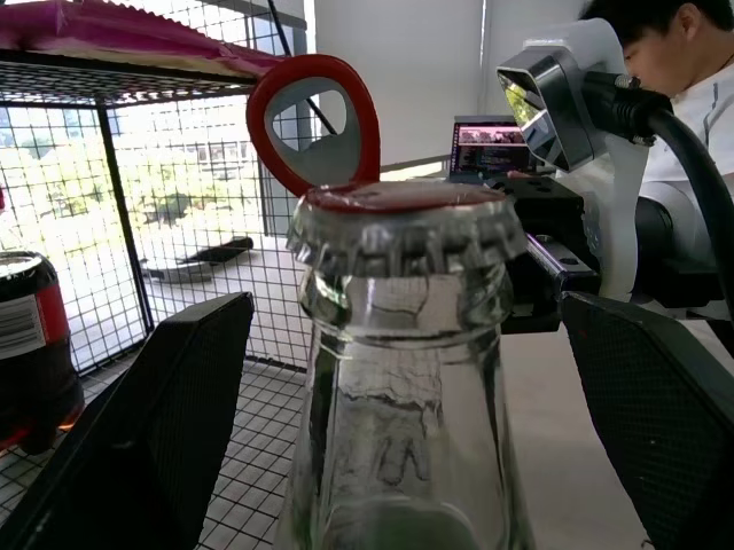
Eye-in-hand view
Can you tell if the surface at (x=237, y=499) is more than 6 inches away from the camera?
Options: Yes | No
Yes
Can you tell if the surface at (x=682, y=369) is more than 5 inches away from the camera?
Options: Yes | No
No
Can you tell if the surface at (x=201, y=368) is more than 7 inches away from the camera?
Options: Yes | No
No
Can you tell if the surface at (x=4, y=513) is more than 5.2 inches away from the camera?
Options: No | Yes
Yes
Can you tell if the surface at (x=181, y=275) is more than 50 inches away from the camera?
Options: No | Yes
No
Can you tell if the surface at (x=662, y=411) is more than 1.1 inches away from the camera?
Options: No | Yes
Yes
